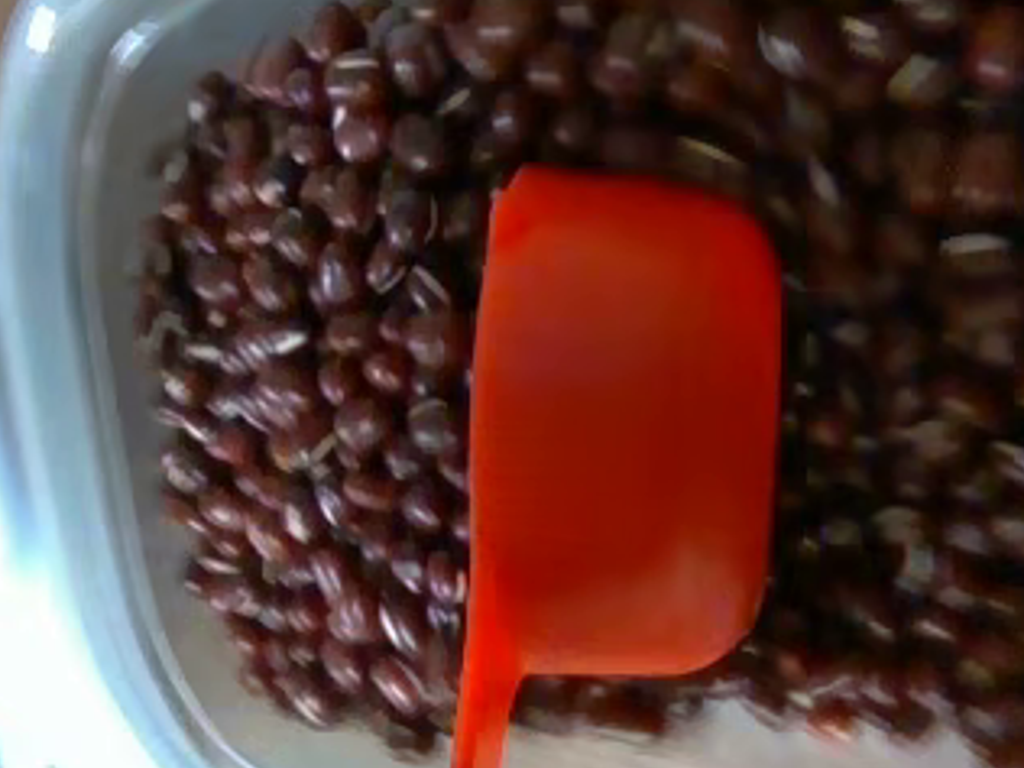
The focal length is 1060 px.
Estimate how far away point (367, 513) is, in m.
0.14
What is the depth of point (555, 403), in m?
0.10
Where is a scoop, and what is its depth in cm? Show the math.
Location: (630, 328)
Edge pixels: (471, 504), (769, 522)
Apparent span = √((769 - 471)² + (522 - 504)²) = 299 px
Physical span ≈ 2.8 cm
Distance from the camera = focal length · physical span / apparent span = 1060 · 2.8 / 299 = 9.9 cm
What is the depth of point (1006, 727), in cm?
9.9
